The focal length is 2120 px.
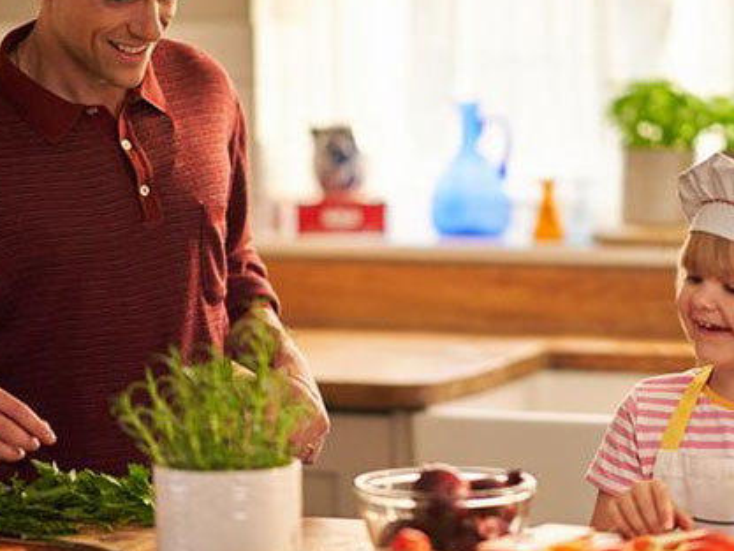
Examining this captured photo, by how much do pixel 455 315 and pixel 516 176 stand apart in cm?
40

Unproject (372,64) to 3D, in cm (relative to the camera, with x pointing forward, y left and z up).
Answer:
(452, -1, 45)

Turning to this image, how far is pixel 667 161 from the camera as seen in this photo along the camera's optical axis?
4.17m

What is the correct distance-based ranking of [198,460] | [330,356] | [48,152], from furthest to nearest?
1. [330,356]
2. [48,152]
3. [198,460]

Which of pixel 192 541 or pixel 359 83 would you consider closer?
pixel 192 541

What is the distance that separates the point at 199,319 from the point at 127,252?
16 centimetres

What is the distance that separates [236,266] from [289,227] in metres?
1.62

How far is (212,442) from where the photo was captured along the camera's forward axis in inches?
77.3

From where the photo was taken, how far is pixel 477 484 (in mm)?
2064

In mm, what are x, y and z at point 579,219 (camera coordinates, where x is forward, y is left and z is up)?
(4429, -446, 118)

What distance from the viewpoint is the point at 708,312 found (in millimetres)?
2483

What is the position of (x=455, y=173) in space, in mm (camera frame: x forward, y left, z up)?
(4345, -180, 209)

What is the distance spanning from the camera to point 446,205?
437cm

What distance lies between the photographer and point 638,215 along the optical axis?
4223mm

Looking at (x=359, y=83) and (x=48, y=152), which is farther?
(x=359, y=83)

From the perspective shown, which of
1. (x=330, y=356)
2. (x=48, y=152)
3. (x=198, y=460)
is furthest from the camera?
(x=330, y=356)

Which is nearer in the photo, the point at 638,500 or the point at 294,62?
the point at 638,500

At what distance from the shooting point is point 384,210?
4448 millimetres

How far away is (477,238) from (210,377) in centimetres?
241

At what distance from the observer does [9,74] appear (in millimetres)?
2753

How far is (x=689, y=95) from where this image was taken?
415cm

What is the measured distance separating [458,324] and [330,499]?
761mm

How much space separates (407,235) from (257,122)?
1.32ft
